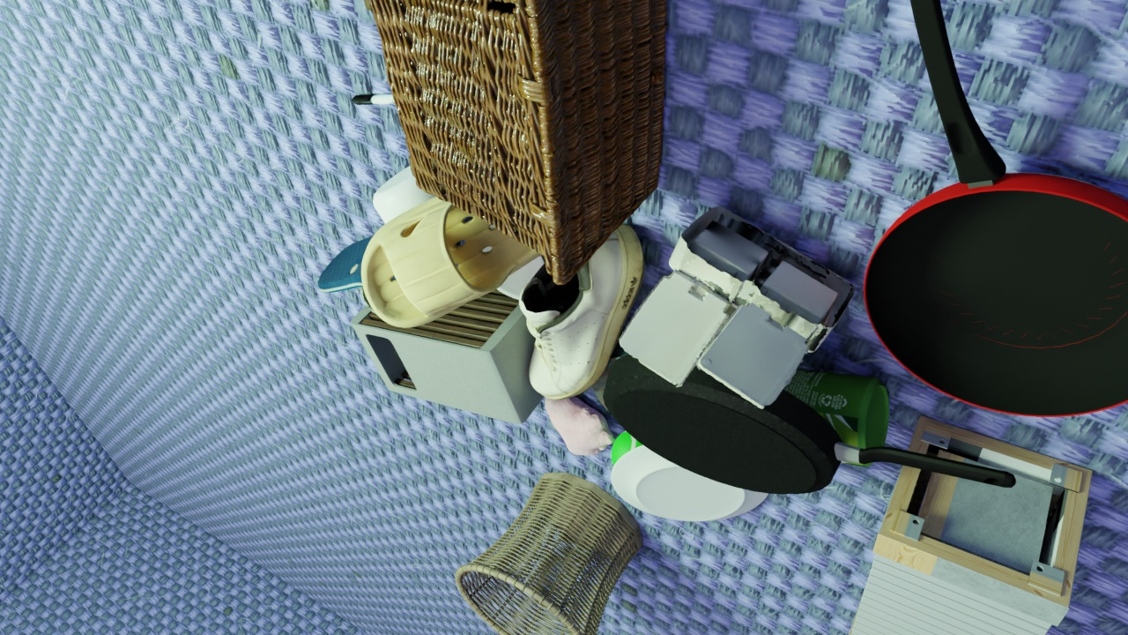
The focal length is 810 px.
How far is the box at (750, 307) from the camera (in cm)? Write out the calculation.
Edges: (673, 249), (824, 338)
Actual span: about 14.4 cm
Span in pixels = sqrt((824 - 673)^2 + (338 - 249)^2) = 175 px
Distance = focal length * actual span / span in pixels = 810 * 14.4 / 175 = 66.7 cm
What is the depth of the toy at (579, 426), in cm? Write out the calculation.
Edges: (562, 398), (597, 454)
Actual span: about 8.4 cm
Span in pixels = sqrt((597 - 562)^2 + (454 - 398)^2) = 66 px
Distance = focal length * actual span / span in pixels = 810 * 8.4 / 66 = 103.1 cm
